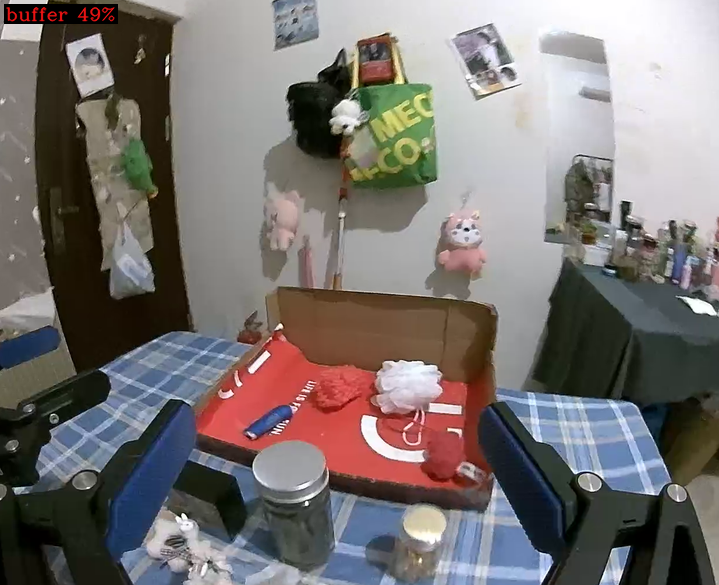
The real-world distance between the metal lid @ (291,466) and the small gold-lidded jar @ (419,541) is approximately 117 mm.
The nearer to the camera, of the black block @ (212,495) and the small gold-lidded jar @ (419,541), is the small gold-lidded jar.
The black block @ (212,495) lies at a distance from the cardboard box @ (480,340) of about 425 mm.
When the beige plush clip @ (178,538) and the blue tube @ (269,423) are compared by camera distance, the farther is the blue tube.
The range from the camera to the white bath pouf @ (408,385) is 464 mm.
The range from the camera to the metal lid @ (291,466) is 241 mm.
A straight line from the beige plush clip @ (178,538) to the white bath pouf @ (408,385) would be 337 mm long.
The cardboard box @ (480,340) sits 529 mm from the camera.
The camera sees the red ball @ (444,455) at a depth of 370 mm.
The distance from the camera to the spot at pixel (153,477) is 73 mm.
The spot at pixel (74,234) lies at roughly 1100 mm from the camera.
